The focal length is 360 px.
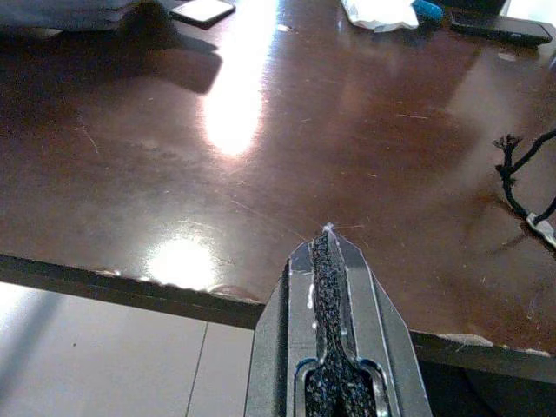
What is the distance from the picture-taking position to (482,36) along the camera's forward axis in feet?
1.89

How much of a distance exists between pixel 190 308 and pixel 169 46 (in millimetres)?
313

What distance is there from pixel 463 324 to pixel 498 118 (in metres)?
0.28

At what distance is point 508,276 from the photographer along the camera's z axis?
236 millimetres

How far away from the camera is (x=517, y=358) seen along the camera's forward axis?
20.3 centimetres

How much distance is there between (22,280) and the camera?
208 mm

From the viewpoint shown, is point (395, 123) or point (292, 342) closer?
point (292, 342)

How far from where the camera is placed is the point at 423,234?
0.25 metres

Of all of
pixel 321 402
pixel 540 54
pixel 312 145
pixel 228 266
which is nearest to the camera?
pixel 321 402

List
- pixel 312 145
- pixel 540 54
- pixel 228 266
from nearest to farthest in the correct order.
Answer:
pixel 228 266, pixel 312 145, pixel 540 54

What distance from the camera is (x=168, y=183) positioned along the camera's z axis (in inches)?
9.72

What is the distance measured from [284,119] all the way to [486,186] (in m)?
0.18

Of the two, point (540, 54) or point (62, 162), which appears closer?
point (62, 162)

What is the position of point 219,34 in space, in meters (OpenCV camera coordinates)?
(-0.076, -0.212, 0.436)

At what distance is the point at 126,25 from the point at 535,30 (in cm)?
64.0

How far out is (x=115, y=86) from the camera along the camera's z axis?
32.3 centimetres

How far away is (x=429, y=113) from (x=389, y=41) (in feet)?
0.62

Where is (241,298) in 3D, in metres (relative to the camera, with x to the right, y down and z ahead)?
(-0.021, 0.051, 0.196)

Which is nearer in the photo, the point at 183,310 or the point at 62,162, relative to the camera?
the point at 183,310

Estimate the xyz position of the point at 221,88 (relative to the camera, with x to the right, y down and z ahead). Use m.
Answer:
(-0.059, -0.116, 0.348)

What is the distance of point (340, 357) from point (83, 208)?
0.679 ft

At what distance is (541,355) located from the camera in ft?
0.66

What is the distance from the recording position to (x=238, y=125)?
1.008 feet
